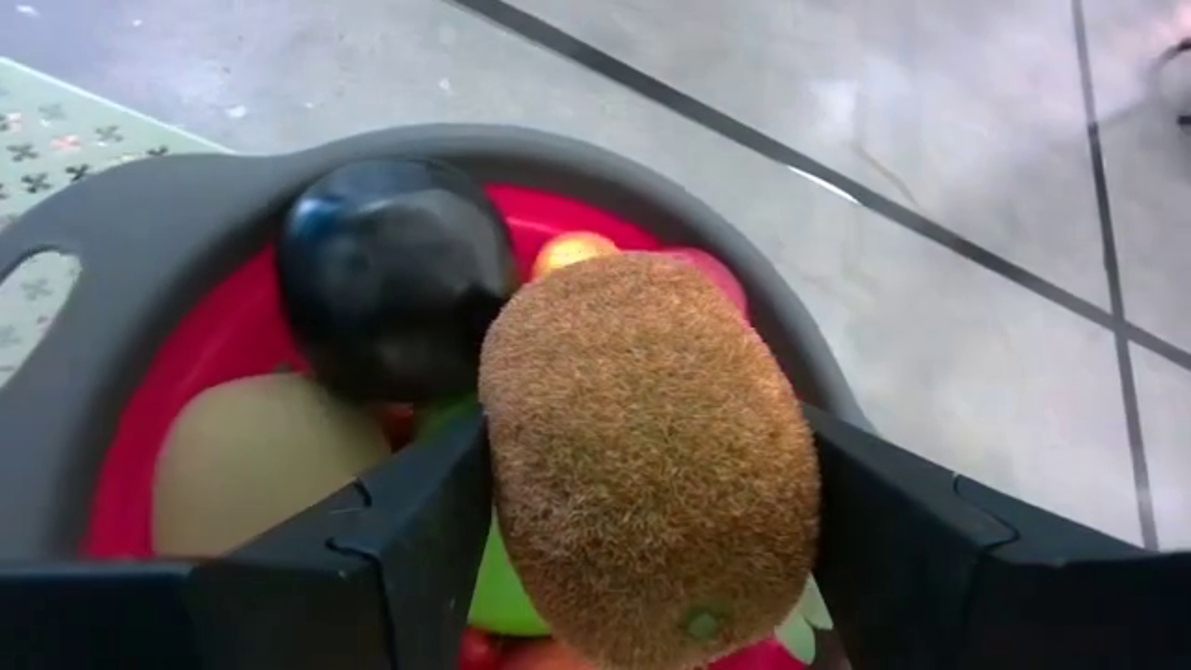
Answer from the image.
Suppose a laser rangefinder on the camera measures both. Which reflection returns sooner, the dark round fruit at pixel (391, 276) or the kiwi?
The kiwi.
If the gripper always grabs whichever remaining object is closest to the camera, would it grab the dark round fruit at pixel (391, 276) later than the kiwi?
Yes.
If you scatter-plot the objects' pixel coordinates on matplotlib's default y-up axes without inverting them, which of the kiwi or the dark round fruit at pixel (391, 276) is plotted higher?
The kiwi.
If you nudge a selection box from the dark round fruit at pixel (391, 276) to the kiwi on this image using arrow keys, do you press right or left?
Right.
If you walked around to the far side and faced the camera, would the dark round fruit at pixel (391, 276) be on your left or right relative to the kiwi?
Right.
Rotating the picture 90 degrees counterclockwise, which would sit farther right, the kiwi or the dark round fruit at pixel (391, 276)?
The kiwi.
